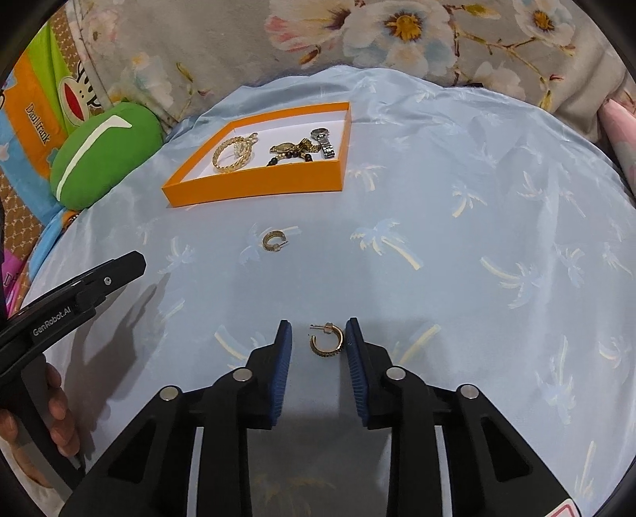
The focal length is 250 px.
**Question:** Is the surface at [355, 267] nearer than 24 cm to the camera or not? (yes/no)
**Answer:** Yes

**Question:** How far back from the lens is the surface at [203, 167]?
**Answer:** Roughly 30.4 cm.

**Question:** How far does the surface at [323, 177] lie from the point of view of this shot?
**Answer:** I'd estimate 20.6 cm.

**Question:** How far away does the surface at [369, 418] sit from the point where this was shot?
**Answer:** I'd say 6.4 cm.

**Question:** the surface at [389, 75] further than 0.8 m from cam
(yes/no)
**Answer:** No

